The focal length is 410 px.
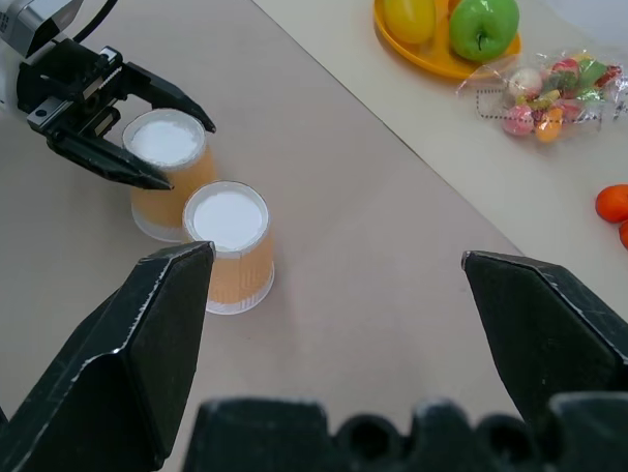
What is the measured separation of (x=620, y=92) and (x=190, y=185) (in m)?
0.473

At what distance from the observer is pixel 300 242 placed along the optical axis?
0.353m

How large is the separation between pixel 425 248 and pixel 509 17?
0.312 metres

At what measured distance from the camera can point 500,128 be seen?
475 millimetres

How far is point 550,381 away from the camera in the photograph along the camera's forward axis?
70 mm

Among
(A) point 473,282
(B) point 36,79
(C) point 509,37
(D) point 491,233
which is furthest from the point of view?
(C) point 509,37

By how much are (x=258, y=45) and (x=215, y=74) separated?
3.04 inches

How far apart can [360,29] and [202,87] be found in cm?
23.7

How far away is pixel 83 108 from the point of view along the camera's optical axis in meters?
0.261

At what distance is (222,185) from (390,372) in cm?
18.5

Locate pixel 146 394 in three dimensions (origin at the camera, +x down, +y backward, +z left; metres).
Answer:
(0.024, -0.062, 0.026)

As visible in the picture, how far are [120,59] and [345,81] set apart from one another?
0.869 ft

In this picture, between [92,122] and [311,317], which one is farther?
[311,317]

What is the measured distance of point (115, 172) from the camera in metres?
0.255

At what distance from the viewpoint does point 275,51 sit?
0.485 metres

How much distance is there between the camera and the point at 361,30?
0.533 metres

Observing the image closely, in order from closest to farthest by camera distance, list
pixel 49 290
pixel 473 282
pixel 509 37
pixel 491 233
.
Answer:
pixel 473 282, pixel 49 290, pixel 491 233, pixel 509 37

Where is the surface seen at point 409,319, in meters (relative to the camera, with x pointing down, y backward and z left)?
(0.068, -0.335, -0.078)

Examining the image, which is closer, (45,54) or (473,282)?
(473,282)

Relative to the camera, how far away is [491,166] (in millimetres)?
444

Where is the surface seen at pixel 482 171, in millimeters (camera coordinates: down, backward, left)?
(-69, -438, -181)

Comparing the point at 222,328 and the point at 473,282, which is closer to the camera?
the point at 473,282

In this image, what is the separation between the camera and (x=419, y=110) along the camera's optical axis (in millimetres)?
470
